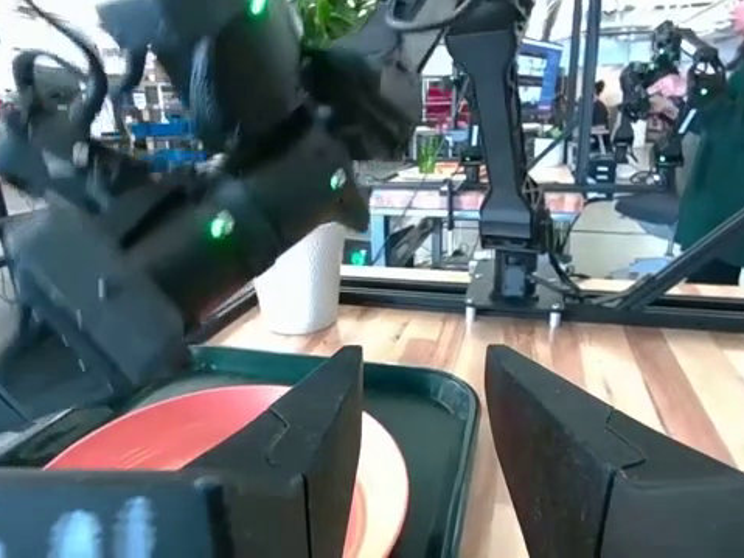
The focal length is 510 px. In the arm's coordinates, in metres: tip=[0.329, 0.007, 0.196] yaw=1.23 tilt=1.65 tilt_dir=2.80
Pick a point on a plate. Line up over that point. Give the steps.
Plate: pixel (157, 439)
Spot straight below the gripper: below the picture
Error right in the picture ≈ -0.197 m
Error up in the picture ≈ 0.255 m
Picture right, in the arm's axes = (cos(yaw), sin(yaw)) = (cos(1.23), sin(1.23)) = (0.334, 0.942)
Picture up, in the arm's axes = (-sin(yaw), cos(yaw)) = (-0.942, 0.334)
Move = error right × picture right + error up × picture up = -0.197 × (0.334, 0.942) + 0.255 × (-0.942, 0.334) = (-0.306, -0.100) m
New position = tip + move = (0.329, 0.007) + (-0.306, -0.100) = (0.023, -0.093) m
Length of the move = √((-0.306)² + (-0.100)²) = 0.322 m
Lined up before the move (within 0.02 m)? 0.322 ≥ 0.02, so no
